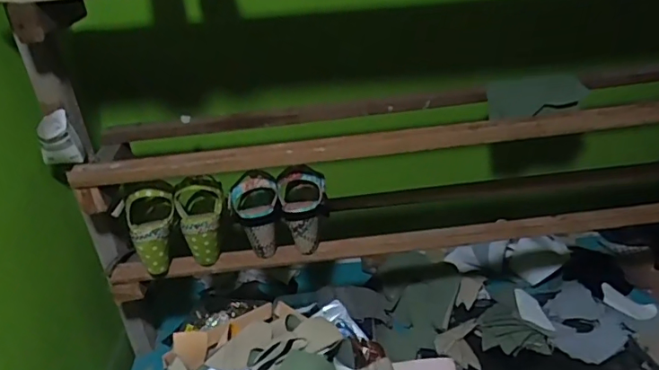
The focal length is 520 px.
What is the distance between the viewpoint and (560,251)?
46.51 inches

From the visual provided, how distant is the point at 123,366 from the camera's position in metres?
1.075

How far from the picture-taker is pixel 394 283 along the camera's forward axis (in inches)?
43.87

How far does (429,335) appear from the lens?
40.81 inches

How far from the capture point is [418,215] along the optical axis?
1128 mm

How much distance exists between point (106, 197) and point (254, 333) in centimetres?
34.1

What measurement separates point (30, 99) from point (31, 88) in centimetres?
1.7

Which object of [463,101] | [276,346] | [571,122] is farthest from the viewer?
[463,101]

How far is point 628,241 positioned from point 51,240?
125.2 centimetres

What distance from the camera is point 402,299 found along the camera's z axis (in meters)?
1.093

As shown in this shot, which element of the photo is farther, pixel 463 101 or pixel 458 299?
pixel 458 299

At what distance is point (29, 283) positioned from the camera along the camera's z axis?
832mm

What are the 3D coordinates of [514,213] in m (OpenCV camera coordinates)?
(0.409, 0.062, 1.154)

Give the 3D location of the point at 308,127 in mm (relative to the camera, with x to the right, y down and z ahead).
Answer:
(-41, -109, 1004)

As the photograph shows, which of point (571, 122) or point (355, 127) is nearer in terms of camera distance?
point (571, 122)

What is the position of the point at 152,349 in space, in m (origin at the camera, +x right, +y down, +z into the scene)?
(-0.366, 0.340, 1.079)

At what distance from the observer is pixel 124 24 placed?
106.6 centimetres

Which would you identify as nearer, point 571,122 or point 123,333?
point 571,122

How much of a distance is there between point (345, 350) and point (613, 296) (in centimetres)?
69.1

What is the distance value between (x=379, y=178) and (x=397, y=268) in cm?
21.4

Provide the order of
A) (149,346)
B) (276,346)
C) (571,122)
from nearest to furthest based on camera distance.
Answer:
(276,346) → (571,122) → (149,346)

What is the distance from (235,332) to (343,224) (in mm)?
443

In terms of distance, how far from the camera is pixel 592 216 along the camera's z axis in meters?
0.921
